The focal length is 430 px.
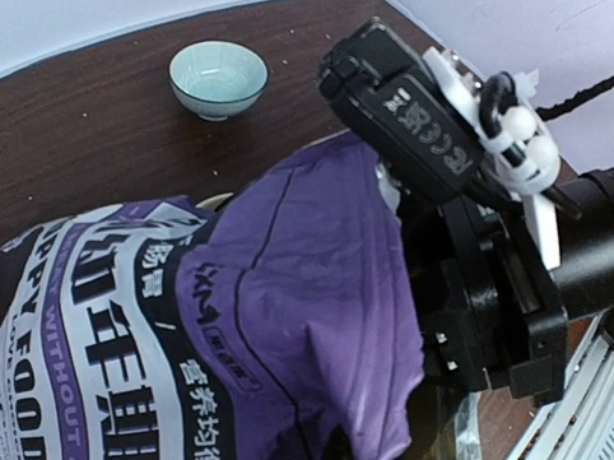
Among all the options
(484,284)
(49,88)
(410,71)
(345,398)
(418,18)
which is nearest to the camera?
(345,398)

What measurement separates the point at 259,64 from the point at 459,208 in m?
0.380

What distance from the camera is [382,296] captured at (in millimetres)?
89

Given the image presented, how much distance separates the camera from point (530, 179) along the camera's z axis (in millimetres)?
103

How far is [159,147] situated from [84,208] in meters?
0.109

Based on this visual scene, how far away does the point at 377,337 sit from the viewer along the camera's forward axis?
3.19 inches

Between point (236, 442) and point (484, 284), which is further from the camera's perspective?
point (484, 284)

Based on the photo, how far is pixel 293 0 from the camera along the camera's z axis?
67.9cm

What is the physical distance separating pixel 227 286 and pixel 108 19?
0.593 metres

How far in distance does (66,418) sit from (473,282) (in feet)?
0.457

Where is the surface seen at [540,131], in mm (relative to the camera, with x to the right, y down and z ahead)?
(61, -26, 99)

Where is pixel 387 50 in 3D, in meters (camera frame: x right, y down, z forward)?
(0.020, -0.046, 0.102)

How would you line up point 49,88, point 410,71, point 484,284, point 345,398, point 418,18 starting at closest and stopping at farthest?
point 345,398 → point 410,71 → point 484,284 → point 49,88 → point 418,18

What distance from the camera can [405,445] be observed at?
2.84 inches

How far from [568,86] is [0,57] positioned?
88.6 cm

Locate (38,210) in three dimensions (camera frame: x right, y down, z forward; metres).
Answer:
(-0.268, -0.018, 0.372)

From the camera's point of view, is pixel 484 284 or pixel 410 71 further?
pixel 484 284

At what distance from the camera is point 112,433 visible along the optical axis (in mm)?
111

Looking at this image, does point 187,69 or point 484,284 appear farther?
point 187,69

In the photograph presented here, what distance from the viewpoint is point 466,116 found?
101mm

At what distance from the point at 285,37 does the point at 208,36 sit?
0.119m

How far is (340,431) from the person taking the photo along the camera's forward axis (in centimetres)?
8.7

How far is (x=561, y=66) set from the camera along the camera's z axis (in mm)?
613
